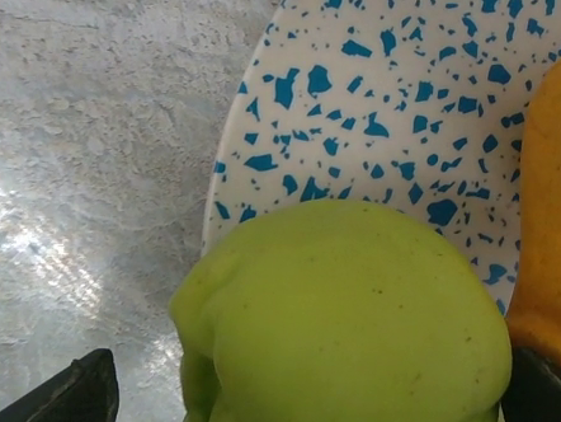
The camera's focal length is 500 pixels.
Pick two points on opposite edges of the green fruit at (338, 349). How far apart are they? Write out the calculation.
True span ≈ 5.4 cm
Edges: (183, 349), (509, 349)
Span in pixels = 509 − 183 = 326 px
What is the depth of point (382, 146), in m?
0.126
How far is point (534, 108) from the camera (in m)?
0.106
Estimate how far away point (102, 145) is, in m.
0.120
